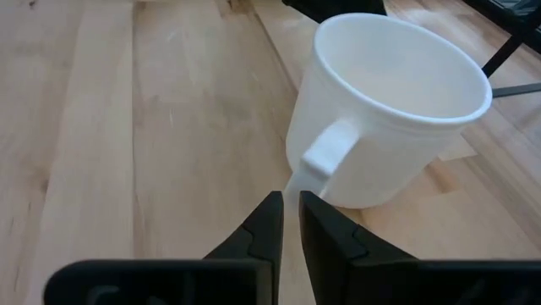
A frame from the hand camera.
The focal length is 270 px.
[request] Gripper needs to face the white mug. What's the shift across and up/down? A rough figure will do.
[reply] 0.07 meters right, then 0.03 meters up.
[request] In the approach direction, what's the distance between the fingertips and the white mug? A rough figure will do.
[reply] 0.08 meters.
